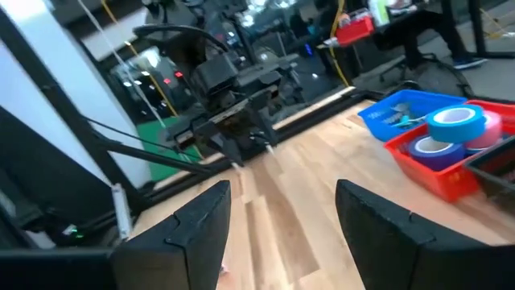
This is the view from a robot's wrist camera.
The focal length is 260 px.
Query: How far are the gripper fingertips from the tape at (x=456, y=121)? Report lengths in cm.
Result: 32.6 centimeters
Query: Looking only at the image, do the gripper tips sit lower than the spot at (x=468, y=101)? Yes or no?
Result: yes
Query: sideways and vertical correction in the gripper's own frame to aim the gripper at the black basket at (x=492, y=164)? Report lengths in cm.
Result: 24.4 centimeters to the right and 6.5 centimeters down
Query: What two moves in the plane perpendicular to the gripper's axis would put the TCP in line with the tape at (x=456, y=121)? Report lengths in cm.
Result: 23.7 centimeters to the right and 3.1 centimeters down
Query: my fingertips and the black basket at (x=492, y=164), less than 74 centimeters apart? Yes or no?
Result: yes
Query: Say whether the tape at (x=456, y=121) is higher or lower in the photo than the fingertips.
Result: higher
